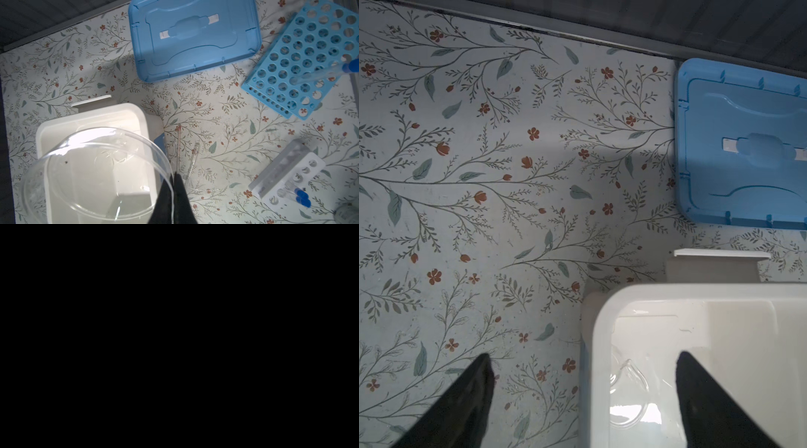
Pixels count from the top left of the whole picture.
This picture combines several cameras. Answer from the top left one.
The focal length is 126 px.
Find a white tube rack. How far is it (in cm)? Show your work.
Position in the image: (289, 175)
Opposite edges: (262, 201), (311, 151)
Size in pixels = √((311 − 262)² + (201 − 151)²) = 70 px
Actual size ≈ 13.8 cm
Distance from the camera = focal length × actual size ÷ size in pixels = 126 × 13.8 ÷ 70 = 24.8 cm
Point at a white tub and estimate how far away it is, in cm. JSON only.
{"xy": [93, 116], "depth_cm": 22.0}
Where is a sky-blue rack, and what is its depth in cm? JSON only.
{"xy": [303, 64], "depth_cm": 25.5}
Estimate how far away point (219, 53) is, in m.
0.33
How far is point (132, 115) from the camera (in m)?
0.21
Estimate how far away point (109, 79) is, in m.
0.41
